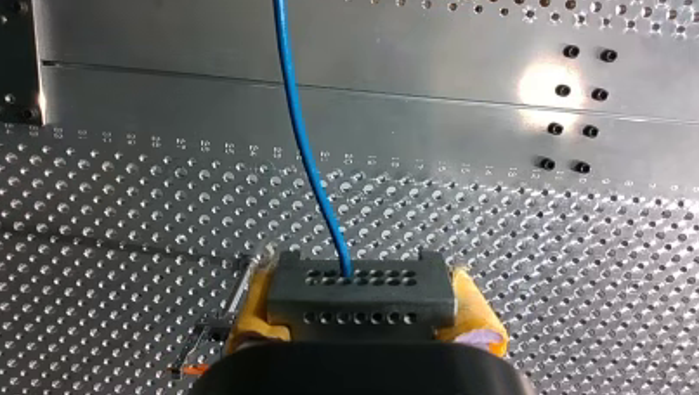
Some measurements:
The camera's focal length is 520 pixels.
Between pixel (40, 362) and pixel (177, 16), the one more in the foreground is pixel (177, 16).
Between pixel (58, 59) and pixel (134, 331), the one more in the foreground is pixel (58, 59).
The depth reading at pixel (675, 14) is 40.9 centimeters.
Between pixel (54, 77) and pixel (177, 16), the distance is 11.2 centimeters.
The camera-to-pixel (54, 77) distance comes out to 42.3 centimeters.
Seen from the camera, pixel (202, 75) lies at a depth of 42.5 centimeters.
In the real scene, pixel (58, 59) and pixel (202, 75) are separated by 11.2 centimeters, point to point.
